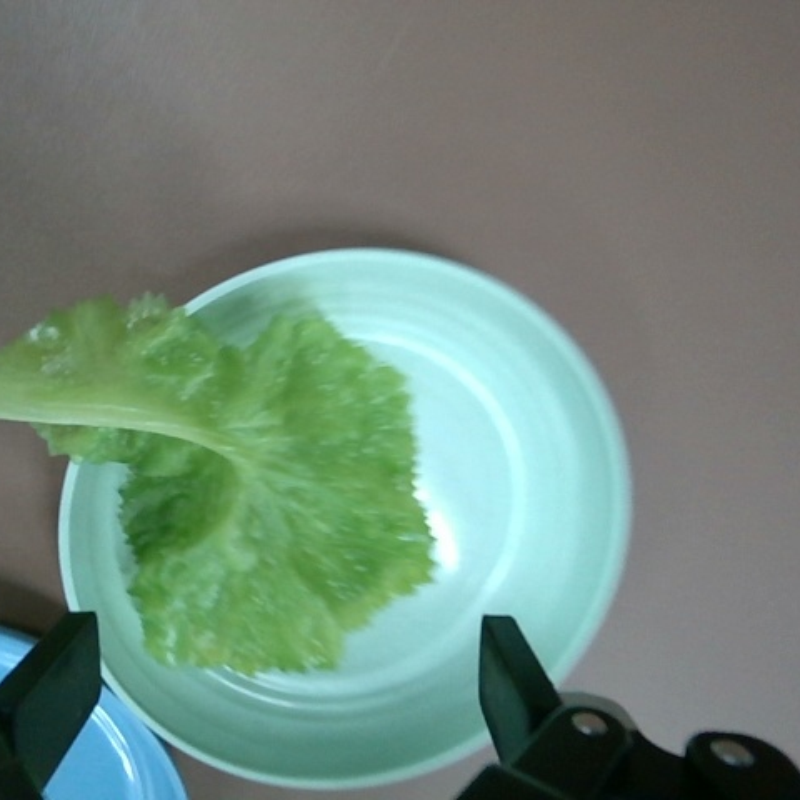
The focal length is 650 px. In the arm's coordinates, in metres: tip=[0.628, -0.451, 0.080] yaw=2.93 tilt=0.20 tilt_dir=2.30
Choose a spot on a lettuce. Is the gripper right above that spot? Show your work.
Lettuce: at (275, 525)
Where the gripper would land: (272, 552)
Offset right in the image ≈ 0.001 m
Offset up in the image ≈ 0.009 m
Image right, in the arm's axes = (cos(yaw), sin(yaw)) = (cos(2.93), sin(2.93)) = (-0.978, 0.210)
Image up, in the arm's axes = (-sin(yaw), cos(yaw)) = (-0.210, -0.978)
Move = offset right · image right + offset up · image up = 0.001 · (-0.978, 0.210) + 0.009 · (-0.210, -0.978) = (-0.003, -0.009) m
New position = tip + move = (0.628, -0.451) + (-0.003, -0.009) = (0.625, -0.460) m
Distance to move = √((-0.003)² + (-0.009)²) = 0.009 m
Lined up (within 0.02 m)? 0.009 < 0.02, so yes
